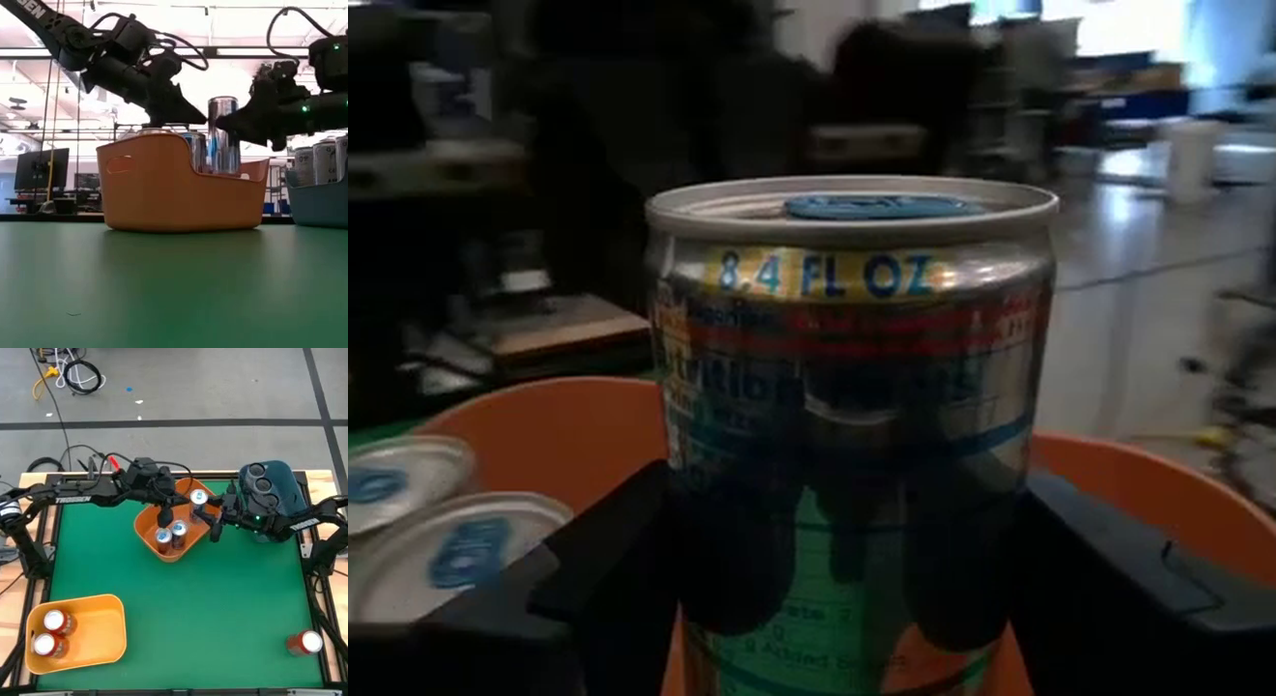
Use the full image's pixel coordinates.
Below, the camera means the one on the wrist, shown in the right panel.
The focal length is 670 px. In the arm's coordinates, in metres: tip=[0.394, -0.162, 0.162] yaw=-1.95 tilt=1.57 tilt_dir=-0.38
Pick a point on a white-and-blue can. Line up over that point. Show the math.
White-and-blue can: pixel (846, 443)
Where the gripper would land: (823, 483)
Gap right in the image: about 0.001 m
Gap up in the image: about -0.031 m (as if seen from straight overhead; perspective puts the point's pixel above the landing spot)
Image right, in the arm's axes = (cos(yaw), sin(yaw)) = (cos(-1.95), sin(-1.95)) = (-0.370, -0.929)
Image up, in the arm's axes = (-sin(yaw), cos(yaw)) = (0.929, -0.370)
Move = gap right * image right + gap up * image up = 0.001 * (-0.370, -0.929) + (-0.031) * (0.929, -0.370) = (-0.029, 0.011) m
Target = tip + move = (0.394, -0.162) + (-0.029, 0.011) = (0.365, -0.151) m
Length of the move = sqrt((-0.029)^2 + 0.011^2) = 0.031 m
Lined up before moving (within 0.02 m)? 0.031 >= 0.02, so no
